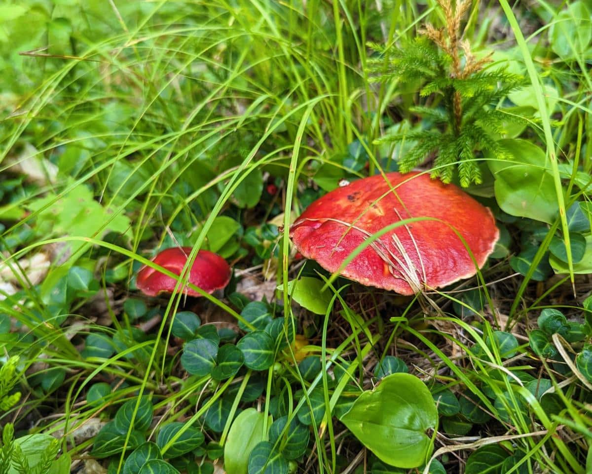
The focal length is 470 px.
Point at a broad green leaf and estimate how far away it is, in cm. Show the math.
Location: (395, 420)
Edges: (381, 381), (413, 467)
Size in the image = sqrt((413 - 381)^2 + (467 - 381)^2) = 92 px
Real size: about 3.2 cm
Depth = focal length * real size / size in the image = 470 * 3.2 / 92 = 16.3 cm
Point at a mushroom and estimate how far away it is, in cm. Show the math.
Location: (402, 243)
Edges: (290, 229), (498, 236)
Size in the image = sqrt((498 - 290)^2 + (236 - 229)^2) = 208 px
Real size: about 8.5 cm
Depth = focal length * real size / size in the image = 470 * 8.5 / 208 = 19.2 cm
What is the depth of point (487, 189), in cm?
22.0
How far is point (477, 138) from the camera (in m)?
0.207
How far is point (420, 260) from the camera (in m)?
0.179
